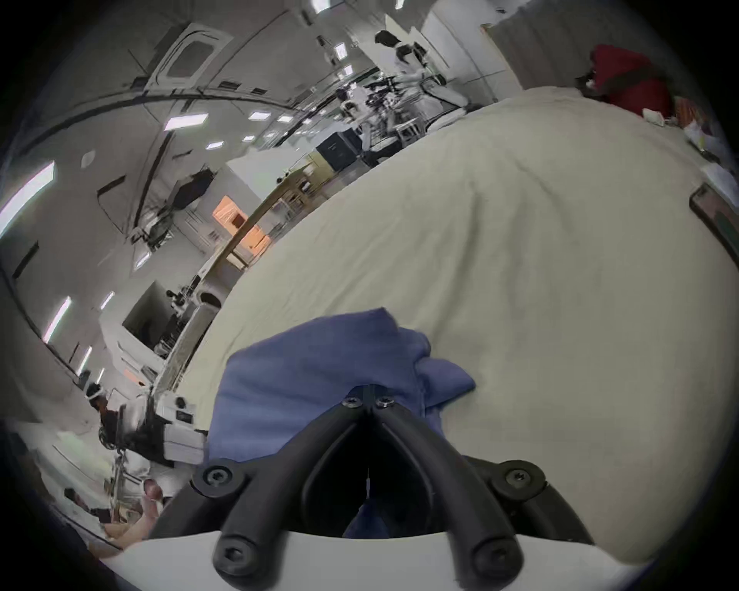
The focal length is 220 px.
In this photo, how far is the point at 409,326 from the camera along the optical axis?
0.553 feet

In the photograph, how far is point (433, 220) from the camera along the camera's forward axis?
0.251m

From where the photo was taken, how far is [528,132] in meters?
0.250

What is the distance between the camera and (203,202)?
588.7cm

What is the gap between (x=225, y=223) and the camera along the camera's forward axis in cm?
660.6

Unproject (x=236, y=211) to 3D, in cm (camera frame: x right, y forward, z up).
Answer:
(-463.8, 633.5, 294.1)

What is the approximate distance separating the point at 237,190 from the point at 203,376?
751.5 centimetres

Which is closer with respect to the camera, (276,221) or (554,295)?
(554,295)

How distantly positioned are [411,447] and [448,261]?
16.0cm

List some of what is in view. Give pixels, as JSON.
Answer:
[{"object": "red bag", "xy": [626, 75]}, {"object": "bunched shirt", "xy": [303, 375]}]

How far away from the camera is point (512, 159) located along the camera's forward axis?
0.230 metres

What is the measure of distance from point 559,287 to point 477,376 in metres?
0.080

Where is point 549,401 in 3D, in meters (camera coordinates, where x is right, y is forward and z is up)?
(0.089, 0.076, -0.053)

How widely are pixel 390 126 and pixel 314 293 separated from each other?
4.858m

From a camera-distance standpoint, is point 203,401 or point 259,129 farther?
point 259,129

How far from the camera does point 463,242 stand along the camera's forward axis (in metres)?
0.192

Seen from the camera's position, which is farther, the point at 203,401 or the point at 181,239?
the point at 181,239

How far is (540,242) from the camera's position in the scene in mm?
135
